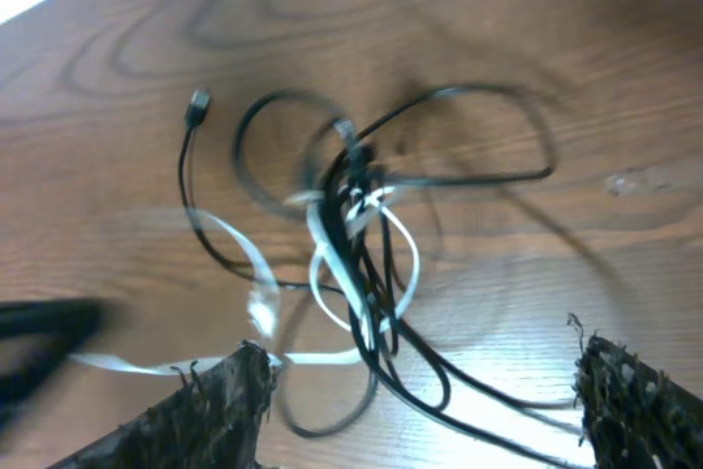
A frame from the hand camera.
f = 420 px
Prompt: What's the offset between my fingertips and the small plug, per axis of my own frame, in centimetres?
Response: 20.3 cm to the left, then 1.7 cm up, then 34.0 cm forward

